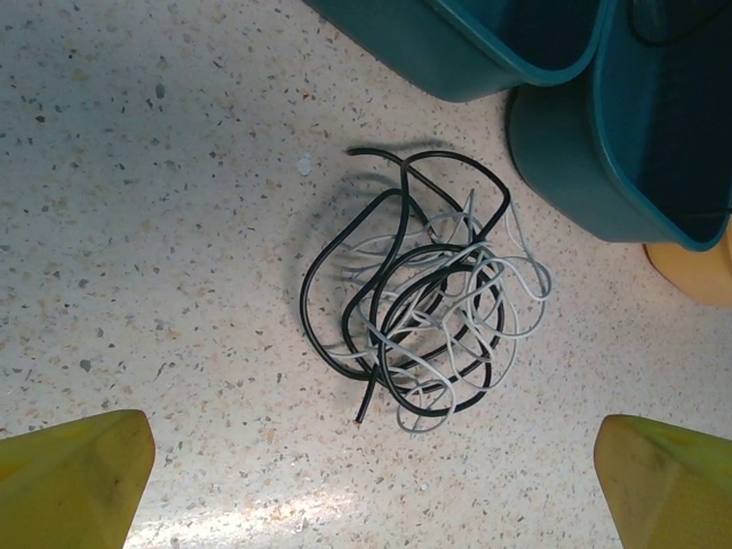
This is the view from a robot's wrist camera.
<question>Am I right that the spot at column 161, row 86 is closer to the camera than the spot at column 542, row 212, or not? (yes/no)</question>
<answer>Yes.</answer>
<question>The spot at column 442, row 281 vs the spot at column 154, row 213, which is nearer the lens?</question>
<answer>The spot at column 154, row 213.</answer>
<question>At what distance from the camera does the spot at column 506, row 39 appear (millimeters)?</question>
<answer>253 millimetres.</answer>
